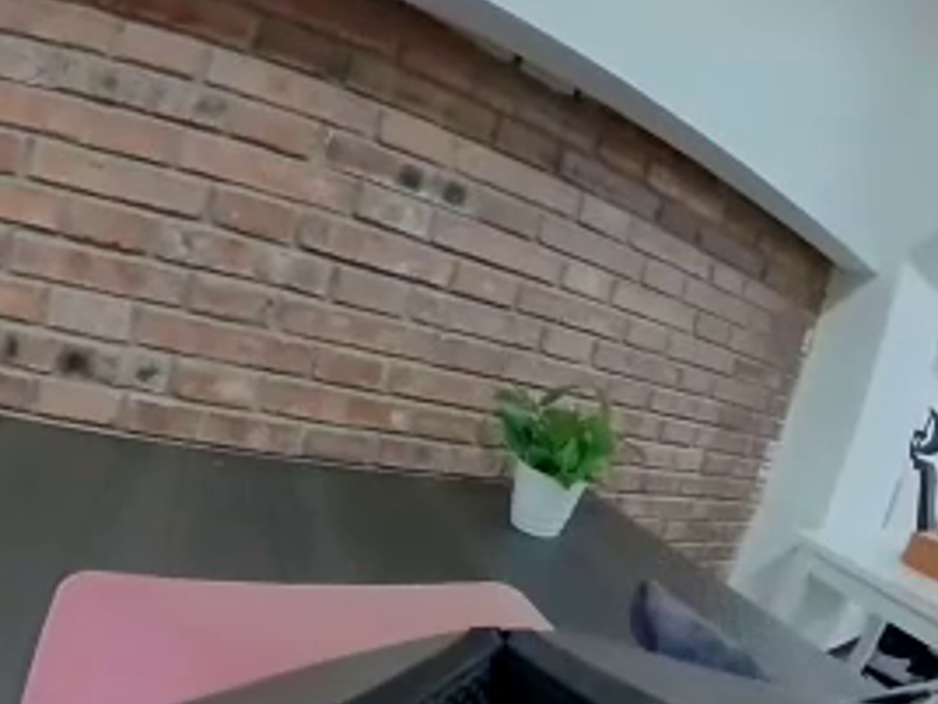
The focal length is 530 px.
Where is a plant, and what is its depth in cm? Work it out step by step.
Position in the image: (565, 443)
Edges: (504, 442), (612, 432)
Apparent size = √((612 - 504)² + (442 - 432)²) = 108 px
True size ≈ 15.5 cm
Distance from the camera = focal length × true size / apparent size = 530 × 15.5 / 108 = 76.1 cm
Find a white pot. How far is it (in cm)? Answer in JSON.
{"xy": [540, 506], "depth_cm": 74.0}
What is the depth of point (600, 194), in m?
0.89
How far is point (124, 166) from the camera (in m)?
0.56
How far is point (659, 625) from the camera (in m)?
0.25
